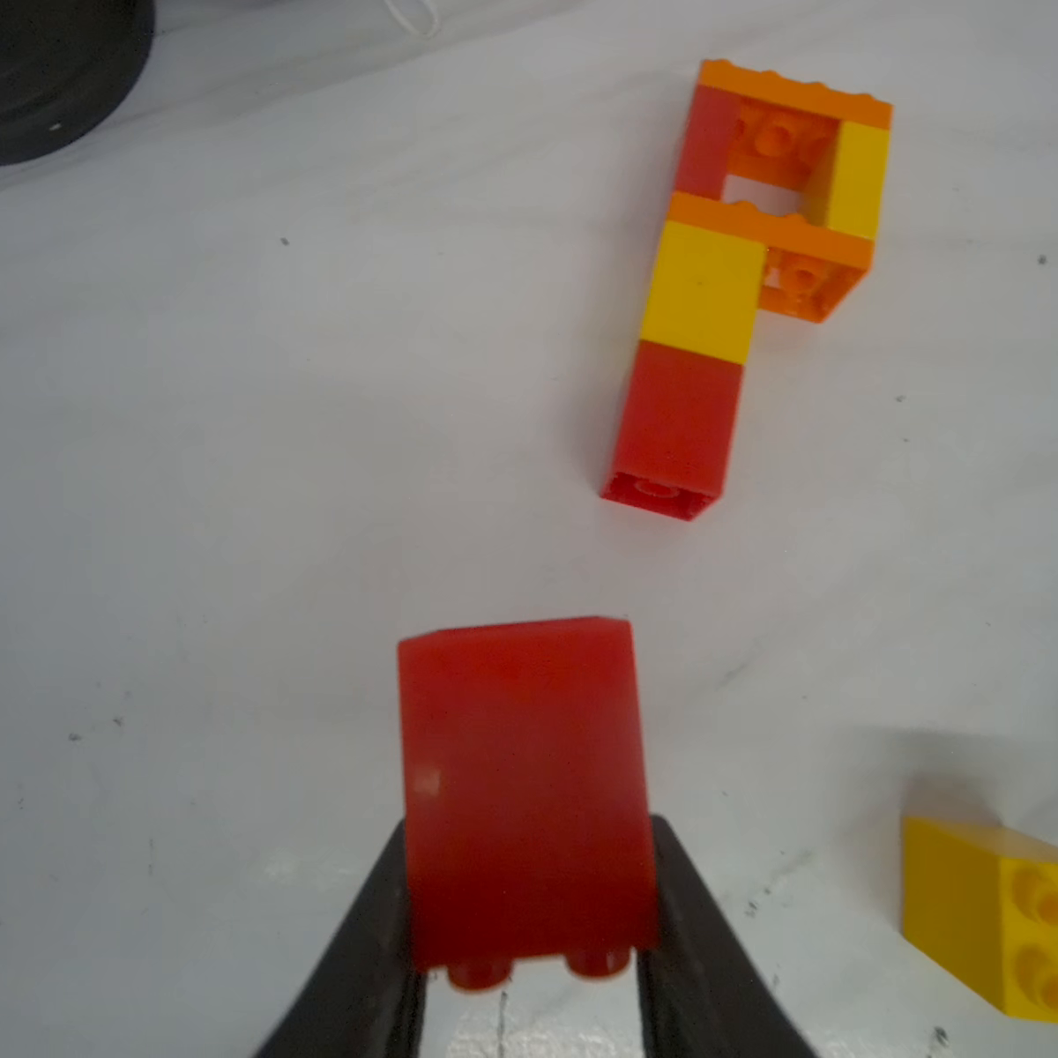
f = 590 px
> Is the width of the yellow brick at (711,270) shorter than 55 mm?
Yep.
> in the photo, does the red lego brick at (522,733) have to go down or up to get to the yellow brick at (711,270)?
Up.
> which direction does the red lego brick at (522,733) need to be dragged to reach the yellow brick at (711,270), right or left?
Right.
